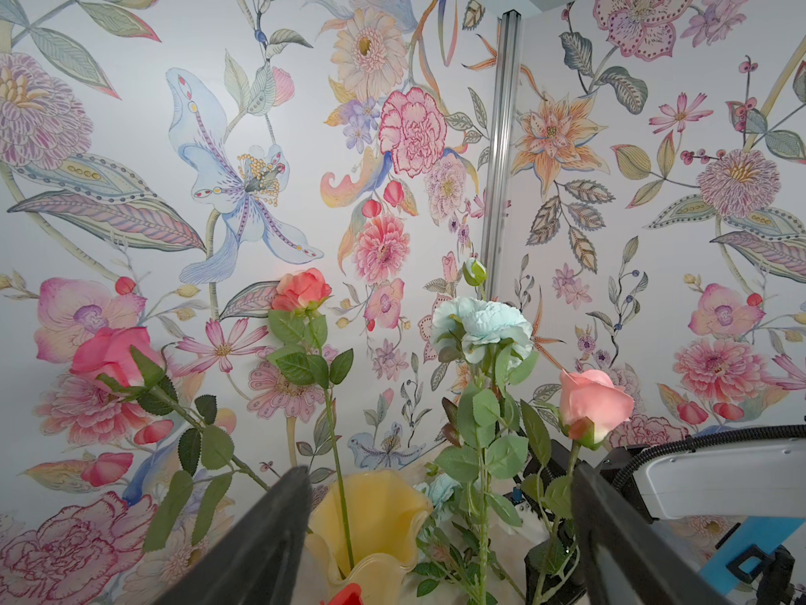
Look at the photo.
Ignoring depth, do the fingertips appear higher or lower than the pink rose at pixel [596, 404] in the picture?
Lower.
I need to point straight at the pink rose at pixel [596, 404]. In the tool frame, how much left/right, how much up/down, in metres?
0.123 metres to the right / 0.107 metres down.
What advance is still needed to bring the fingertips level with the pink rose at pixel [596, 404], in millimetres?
Approx. 142 millimetres.
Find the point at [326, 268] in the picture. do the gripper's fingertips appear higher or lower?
Lower.
